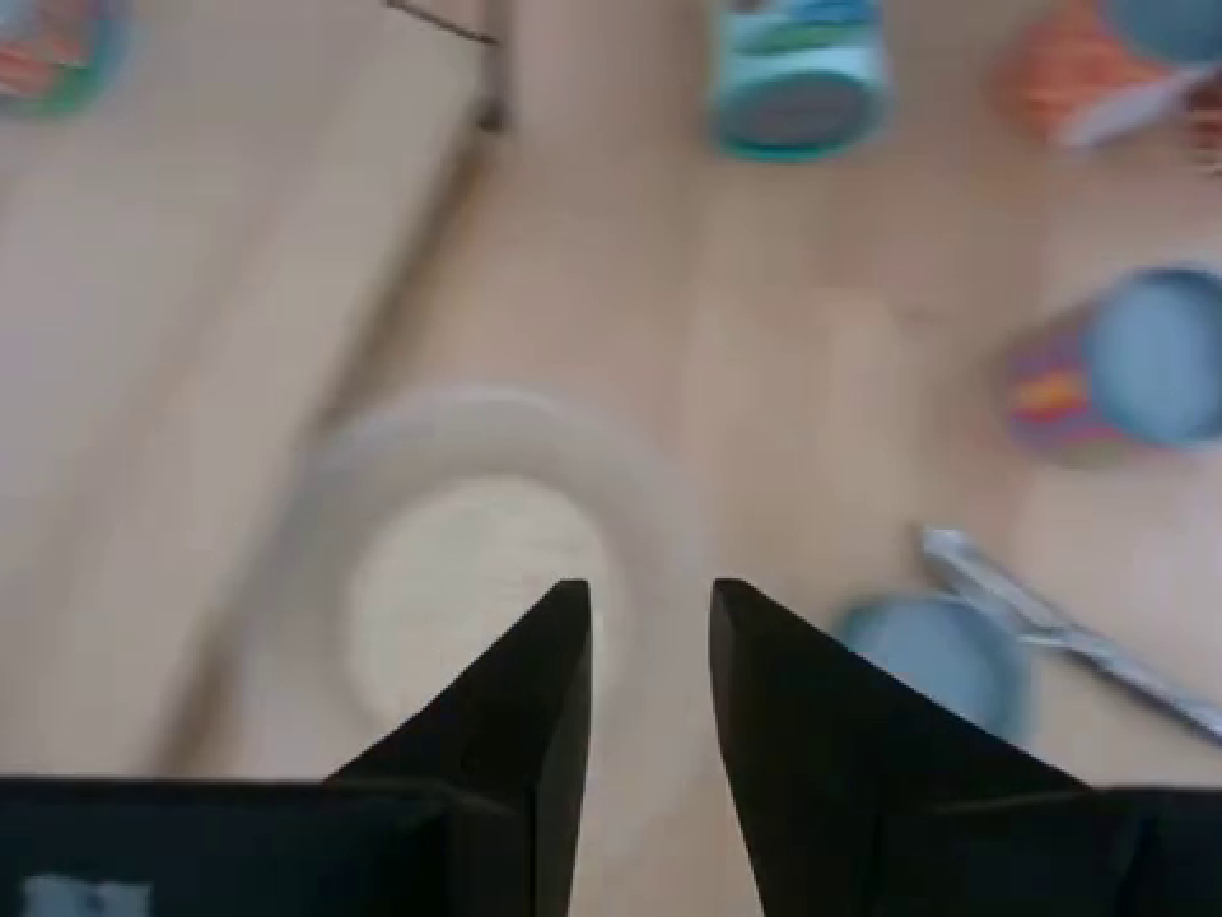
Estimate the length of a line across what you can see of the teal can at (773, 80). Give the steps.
Actual span ≈ 6.1 cm
Edge pixels: (711, 80), (887, 80)
Span in pixels = 887 - 711 = 176 px
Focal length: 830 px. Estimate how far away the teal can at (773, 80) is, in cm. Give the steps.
Depth = focal length × actual span / span in pixels = 830 × 6.1 / 176 = 28.8 cm
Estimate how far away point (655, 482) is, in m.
0.274
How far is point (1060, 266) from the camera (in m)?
0.338
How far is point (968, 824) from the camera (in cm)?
4.9
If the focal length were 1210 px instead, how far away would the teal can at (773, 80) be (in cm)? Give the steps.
Depth = focal length × actual span / span in pixels = 1210 × 6.1 / 176 = 41.9 cm
